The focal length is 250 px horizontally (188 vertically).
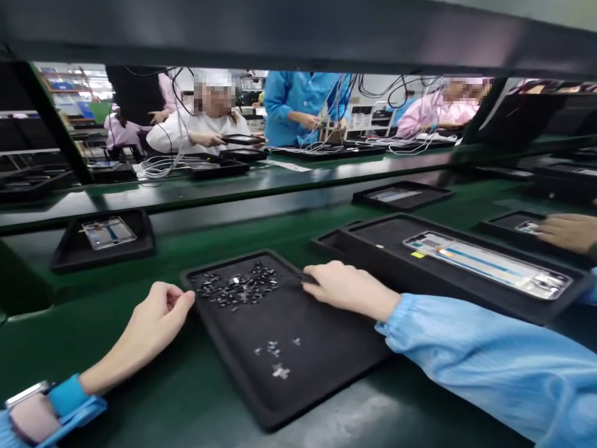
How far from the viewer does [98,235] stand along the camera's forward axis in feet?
1.351

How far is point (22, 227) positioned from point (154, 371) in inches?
19.51

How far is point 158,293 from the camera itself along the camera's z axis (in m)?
0.237

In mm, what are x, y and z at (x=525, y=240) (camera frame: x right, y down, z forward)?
(383, 41, 485)

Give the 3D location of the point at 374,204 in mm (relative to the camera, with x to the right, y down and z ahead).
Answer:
(185, -62, 659)

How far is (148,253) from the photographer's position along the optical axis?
38.2 centimetres

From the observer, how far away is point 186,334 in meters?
0.249

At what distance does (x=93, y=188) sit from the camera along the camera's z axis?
68.1 cm

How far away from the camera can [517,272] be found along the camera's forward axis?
315 mm

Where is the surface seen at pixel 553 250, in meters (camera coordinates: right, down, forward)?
(0.411, 0.061, 0.466)

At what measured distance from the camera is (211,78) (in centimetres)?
99.8

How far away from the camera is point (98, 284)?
0.960ft

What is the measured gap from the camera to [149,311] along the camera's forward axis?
21.3 centimetres
